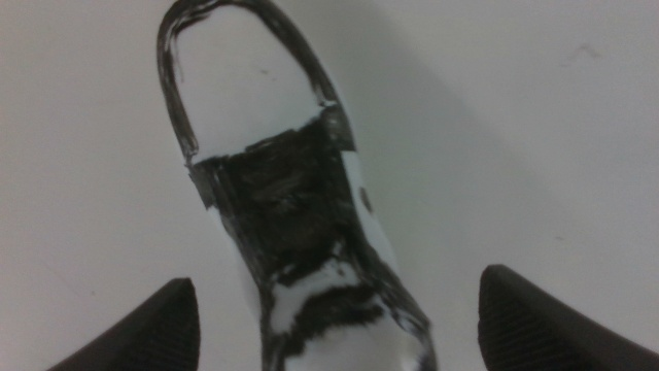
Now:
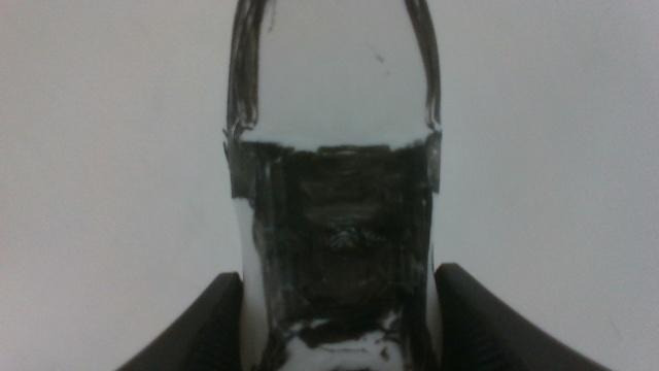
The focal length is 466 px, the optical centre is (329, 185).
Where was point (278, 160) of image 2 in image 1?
moved
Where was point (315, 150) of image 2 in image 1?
moved
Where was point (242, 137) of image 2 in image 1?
moved
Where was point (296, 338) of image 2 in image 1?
moved
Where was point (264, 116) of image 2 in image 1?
moved
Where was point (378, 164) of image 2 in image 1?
moved
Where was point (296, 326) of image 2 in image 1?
moved
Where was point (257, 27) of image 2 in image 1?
moved
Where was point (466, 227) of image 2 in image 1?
out of view
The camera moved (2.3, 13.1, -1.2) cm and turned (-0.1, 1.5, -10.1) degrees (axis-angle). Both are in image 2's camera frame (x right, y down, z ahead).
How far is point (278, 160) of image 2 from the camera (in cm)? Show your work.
Same point in image 1: it moved, so can't triangulate
Estimated depth ≈ 9.0 cm
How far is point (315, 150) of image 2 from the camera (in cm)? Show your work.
Same point in image 1: it moved, so can't triangulate
Estimated depth ≈ 9.0 cm
